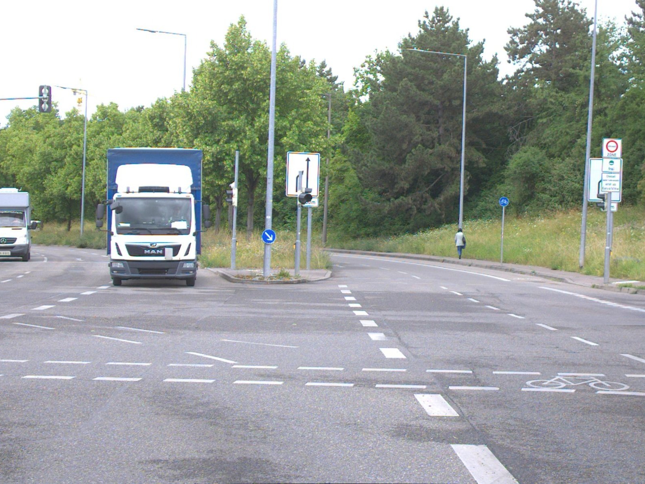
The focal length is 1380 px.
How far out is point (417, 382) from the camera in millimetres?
13879

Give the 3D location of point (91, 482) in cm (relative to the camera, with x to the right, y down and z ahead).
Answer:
(-136, 140, 812)

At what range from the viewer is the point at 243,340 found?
19.2 m

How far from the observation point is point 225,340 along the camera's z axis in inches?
753

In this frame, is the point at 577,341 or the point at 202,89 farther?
the point at 202,89

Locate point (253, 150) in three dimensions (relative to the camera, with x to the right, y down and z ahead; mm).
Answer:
(-2917, -3830, 58214)

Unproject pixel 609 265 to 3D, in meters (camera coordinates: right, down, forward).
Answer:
(10.55, 0.87, 50.68)

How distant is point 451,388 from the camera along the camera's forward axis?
13.4 m

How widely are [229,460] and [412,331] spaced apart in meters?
12.8

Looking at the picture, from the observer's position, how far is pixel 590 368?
51.7ft

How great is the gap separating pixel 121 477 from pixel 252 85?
51703 millimetres

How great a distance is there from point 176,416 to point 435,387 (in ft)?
11.1

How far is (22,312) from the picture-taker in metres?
25.0

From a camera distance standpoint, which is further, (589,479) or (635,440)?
(635,440)

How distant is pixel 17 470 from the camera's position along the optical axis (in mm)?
8445

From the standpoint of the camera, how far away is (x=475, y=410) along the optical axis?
37.9 feet

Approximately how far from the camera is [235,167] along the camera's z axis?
191ft

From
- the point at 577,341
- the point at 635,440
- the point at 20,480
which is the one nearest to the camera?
the point at 20,480

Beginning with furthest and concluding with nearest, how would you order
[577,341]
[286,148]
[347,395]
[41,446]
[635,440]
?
1. [286,148]
2. [577,341]
3. [347,395]
4. [635,440]
5. [41,446]

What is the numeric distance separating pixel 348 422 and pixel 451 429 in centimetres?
83

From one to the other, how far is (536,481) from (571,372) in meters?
6.99

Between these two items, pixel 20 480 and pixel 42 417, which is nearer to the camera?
pixel 20 480

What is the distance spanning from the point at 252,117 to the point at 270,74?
2.00 metres
